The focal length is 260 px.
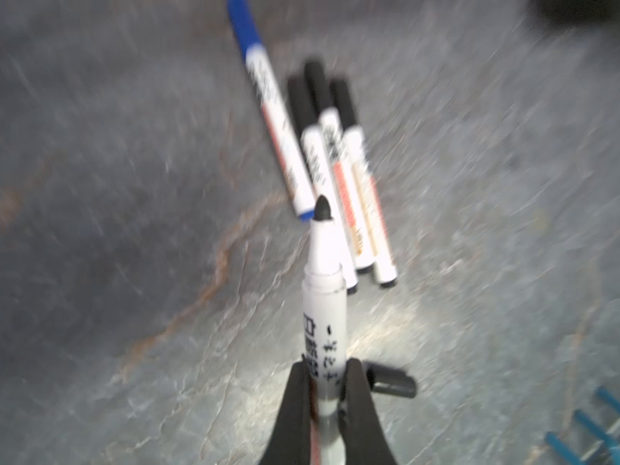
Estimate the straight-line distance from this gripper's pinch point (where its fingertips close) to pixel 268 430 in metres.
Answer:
0.104

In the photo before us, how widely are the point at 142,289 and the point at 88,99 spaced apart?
0.107m

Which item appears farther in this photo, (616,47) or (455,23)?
(616,47)

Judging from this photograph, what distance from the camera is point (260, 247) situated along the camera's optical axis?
17.1 cm

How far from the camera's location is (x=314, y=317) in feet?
0.254

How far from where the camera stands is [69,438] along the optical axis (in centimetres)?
14.9

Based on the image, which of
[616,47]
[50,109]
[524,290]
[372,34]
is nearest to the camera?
[50,109]

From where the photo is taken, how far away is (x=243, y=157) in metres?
0.171

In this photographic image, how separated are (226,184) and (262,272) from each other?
0.058 m

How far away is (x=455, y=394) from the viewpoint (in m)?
0.197

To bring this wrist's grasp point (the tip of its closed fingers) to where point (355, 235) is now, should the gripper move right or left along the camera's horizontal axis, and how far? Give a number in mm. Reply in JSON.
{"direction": "right", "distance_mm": 27}

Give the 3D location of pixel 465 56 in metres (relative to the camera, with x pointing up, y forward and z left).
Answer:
(0.136, 0.209, -0.129)

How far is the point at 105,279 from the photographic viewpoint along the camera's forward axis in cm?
15.4

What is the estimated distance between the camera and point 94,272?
0.153m

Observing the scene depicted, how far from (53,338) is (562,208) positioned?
0.379 m

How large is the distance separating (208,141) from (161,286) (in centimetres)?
8.7

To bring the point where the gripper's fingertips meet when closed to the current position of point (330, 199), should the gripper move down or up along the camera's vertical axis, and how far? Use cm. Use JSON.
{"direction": "up", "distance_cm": 7.0}

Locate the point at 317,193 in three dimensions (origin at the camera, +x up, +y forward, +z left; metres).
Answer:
(0.023, 0.169, -0.005)

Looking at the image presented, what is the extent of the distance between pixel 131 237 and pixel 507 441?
30.7cm

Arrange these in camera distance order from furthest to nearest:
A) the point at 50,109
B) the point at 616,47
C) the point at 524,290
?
the point at 616,47, the point at 524,290, the point at 50,109

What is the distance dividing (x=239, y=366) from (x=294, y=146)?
0.438ft

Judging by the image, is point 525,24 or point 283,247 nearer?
point 283,247

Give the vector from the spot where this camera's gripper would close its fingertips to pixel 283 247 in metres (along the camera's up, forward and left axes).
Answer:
(0.041, 0.080, 0.020)

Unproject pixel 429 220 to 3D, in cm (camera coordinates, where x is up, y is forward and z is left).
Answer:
(0.9, 19.7, -9.2)

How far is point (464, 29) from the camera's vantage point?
209 mm

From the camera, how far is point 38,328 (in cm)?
14.7

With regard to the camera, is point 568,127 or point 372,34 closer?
point 372,34
